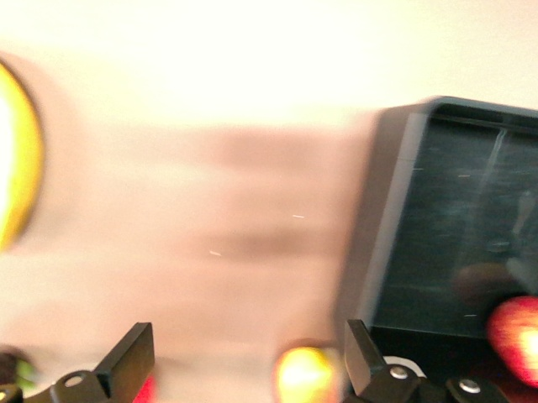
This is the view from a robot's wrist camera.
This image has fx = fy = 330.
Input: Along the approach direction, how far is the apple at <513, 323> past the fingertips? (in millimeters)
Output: Approx. 133 mm.
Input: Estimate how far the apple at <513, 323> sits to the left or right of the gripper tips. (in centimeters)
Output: 23.6 cm right.
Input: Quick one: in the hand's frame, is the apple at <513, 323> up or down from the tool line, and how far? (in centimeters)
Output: 6.1 cm down.
